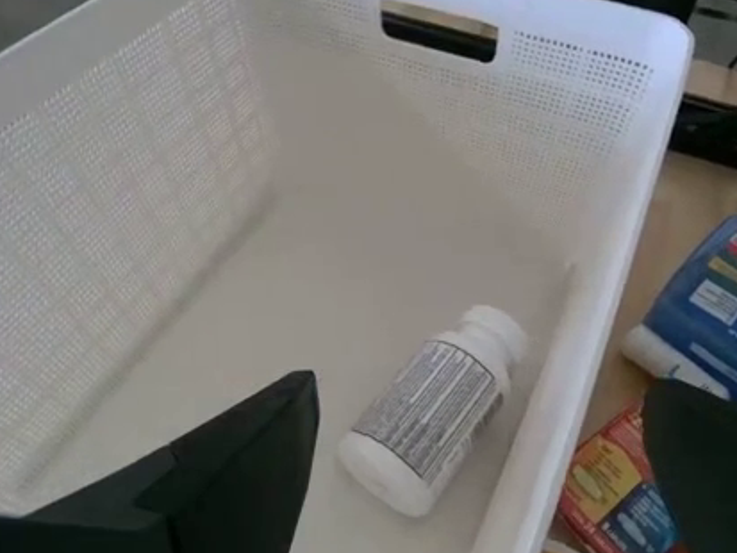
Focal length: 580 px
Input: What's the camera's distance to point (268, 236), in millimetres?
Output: The camera is 495 mm from point (268, 236).
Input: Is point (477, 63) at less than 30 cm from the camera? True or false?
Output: False.
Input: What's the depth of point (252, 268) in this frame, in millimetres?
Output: It's 475 mm away.
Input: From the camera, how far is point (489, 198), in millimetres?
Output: About 441 mm from the camera.
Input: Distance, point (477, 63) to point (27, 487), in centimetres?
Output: Around 38.3 cm.
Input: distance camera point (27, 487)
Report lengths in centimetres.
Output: Depth: 36.8 cm.
